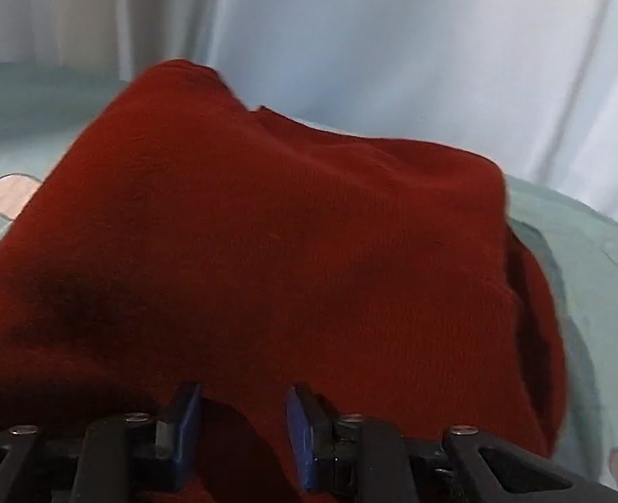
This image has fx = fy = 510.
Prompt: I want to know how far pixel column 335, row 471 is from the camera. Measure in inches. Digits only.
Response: 3.4

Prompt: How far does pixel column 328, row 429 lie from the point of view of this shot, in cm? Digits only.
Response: 9.6

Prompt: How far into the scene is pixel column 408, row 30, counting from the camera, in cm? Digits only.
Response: 41.9

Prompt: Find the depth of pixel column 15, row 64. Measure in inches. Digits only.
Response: 18.5

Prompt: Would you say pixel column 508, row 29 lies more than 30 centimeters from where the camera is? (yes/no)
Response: Yes.

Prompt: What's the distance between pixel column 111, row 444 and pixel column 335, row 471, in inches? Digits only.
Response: 1.6

